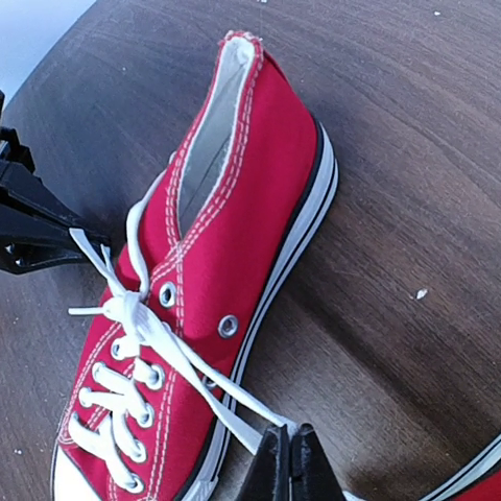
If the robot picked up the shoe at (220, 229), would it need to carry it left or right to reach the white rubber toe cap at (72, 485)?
left

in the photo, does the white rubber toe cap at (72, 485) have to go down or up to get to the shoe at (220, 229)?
up

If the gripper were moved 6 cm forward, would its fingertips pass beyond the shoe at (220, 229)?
Yes.

